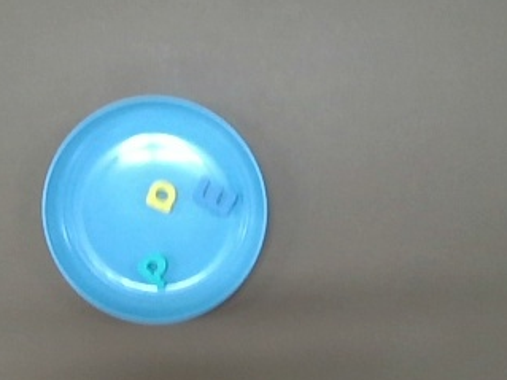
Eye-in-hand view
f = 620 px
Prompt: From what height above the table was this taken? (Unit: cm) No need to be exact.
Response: 56

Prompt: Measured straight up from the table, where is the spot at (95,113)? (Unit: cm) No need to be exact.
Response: 3

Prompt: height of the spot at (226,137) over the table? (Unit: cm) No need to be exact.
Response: 2

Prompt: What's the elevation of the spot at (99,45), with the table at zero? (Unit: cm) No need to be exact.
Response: 0

